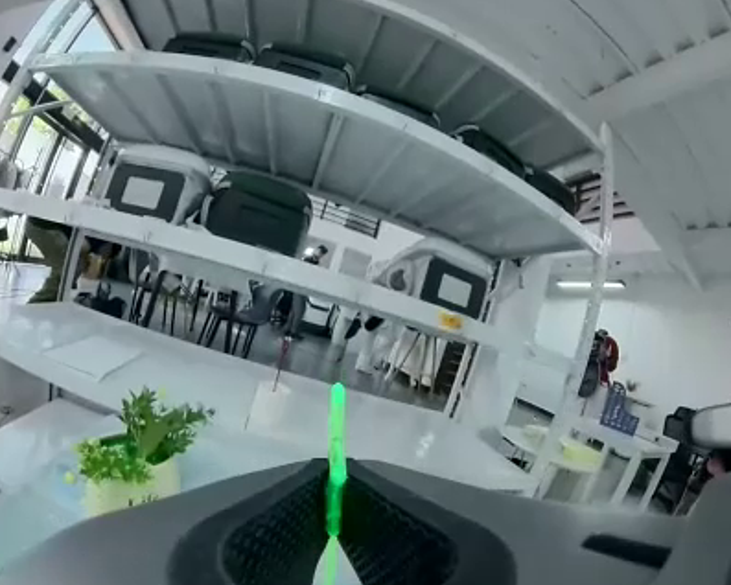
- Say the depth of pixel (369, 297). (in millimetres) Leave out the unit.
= 603
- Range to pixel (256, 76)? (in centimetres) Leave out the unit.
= 53.2
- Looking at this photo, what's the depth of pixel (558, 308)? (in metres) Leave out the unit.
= 4.482
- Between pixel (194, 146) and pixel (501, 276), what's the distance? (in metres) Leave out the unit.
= 1.533
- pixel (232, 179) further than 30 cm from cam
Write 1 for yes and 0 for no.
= 1
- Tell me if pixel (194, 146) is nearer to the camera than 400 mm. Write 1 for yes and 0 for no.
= 0
